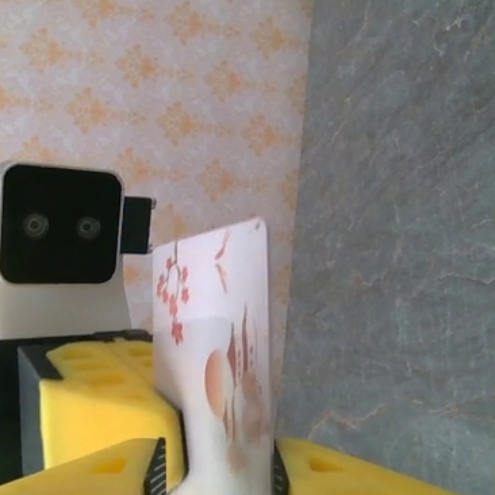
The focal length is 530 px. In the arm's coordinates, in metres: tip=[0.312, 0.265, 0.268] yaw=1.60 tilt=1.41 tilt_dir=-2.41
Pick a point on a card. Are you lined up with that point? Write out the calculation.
Card: pixel (211, 323)
Spot straight below the gripper: (241, 461)
Gap right in the picture ≈ 0.001 m
Gap up in the picture ≈ 0.025 m
Picture right, in the arm's axes = (cos(yaw), sin(yaw)) = (cos(1.60), sin(1.60)) = (-0.029, 1.000)
Picture up, in the arm's axes = (-sin(yaw), cos(yaw)) = (-1.000, -0.029)
Move = gap right × picture right + gap up × picture up = 0.001 × (-0.029, 1.000) + 0.025 × (-1.000, -0.029) = (-0.025, 0.000) m
Target = tip + move = (0.312, 0.265) + (-0.025, 0.000) = (0.287, 0.265) m
Distance to move = √((-0.025)² + 0.000²) = 0.025 m
Lined up (within 0.02 m)? 0.025 ≥ 0.02, so no
